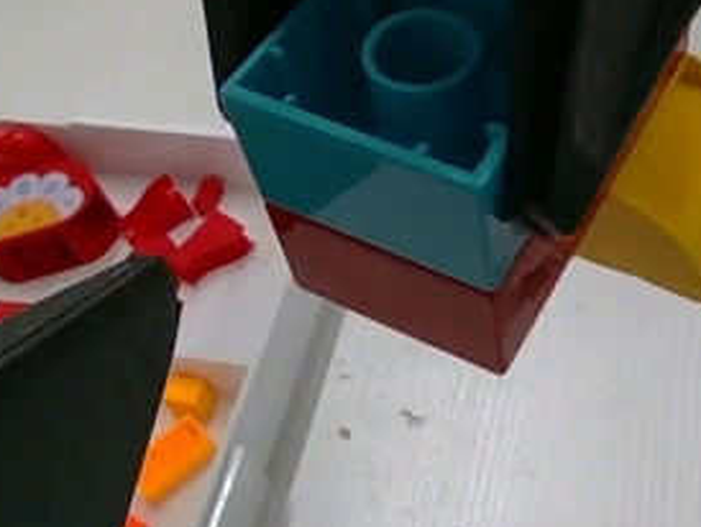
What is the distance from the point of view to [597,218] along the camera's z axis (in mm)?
149

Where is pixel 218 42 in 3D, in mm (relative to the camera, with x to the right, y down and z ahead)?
(-14, -25, 112)

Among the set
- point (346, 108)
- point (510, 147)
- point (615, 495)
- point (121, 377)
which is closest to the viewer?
point (510, 147)

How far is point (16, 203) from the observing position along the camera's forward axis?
18.53 inches

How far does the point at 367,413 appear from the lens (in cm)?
41.7

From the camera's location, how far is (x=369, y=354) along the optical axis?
430 mm

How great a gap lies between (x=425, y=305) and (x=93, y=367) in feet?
0.139

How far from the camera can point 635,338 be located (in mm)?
404

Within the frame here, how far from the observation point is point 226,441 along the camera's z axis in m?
0.372

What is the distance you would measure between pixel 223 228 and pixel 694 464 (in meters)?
0.223

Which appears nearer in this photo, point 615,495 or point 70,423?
point 70,423

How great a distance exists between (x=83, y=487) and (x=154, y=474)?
11.32 inches

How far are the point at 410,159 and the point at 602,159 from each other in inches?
0.81

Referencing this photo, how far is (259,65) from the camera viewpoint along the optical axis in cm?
10.9

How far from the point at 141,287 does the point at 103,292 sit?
13 millimetres

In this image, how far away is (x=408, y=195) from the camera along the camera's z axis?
0.103 meters

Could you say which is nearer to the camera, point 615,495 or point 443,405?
point 615,495

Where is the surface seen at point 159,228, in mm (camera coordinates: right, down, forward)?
(-85, -17, 476)

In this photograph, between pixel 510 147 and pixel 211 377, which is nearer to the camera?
pixel 510 147

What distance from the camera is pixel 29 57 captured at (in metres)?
0.572

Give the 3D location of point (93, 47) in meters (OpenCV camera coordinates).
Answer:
(-0.139, -0.119, 0.565)

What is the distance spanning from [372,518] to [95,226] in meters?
0.184

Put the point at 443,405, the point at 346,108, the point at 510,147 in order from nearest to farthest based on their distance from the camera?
1. the point at 510,147
2. the point at 346,108
3. the point at 443,405
